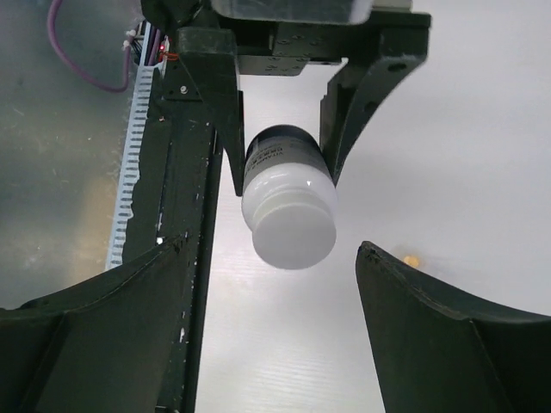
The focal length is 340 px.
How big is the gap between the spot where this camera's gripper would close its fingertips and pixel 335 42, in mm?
98

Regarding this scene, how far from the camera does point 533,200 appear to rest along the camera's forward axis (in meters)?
0.413

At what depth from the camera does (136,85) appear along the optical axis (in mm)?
500

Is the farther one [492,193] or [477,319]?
[492,193]

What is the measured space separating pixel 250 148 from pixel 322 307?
0.272 meters

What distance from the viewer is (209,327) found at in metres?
0.426

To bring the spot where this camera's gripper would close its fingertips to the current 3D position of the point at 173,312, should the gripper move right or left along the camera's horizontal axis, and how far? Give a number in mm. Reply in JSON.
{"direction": "left", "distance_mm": 38}

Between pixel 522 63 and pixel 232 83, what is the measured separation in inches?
18.75

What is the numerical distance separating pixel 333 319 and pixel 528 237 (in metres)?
0.257

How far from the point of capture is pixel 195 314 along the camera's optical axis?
0.433 metres

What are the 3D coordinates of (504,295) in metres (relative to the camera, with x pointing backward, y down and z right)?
(-0.397, 0.106, 0.270)

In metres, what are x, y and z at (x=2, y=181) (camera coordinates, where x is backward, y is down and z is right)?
(-0.492, -0.036, -0.405)

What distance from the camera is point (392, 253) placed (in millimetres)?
419

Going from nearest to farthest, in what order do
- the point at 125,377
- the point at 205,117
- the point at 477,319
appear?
the point at 477,319, the point at 125,377, the point at 205,117

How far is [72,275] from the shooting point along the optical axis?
0.454 m

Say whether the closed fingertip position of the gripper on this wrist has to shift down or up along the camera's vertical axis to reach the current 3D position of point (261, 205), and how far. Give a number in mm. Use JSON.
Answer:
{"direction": "up", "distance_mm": 18}

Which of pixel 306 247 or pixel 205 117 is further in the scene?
pixel 205 117

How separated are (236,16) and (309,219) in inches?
3.40

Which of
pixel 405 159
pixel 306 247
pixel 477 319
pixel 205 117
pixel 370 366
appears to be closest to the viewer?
pixel 477 319

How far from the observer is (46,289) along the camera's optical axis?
1.491 ft

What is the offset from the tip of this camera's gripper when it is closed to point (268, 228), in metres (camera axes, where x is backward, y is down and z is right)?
(-0.002, -0.008, -0.001)

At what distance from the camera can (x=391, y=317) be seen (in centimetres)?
10.3

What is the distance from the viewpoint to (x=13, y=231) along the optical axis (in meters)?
0.475

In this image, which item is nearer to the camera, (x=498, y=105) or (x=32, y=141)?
(x=498, y=105)

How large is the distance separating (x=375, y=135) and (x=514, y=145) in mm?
175

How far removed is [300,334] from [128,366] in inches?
13.63

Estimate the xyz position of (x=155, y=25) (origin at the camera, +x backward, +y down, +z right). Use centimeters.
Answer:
(-42.1, -22.8, -15.3)
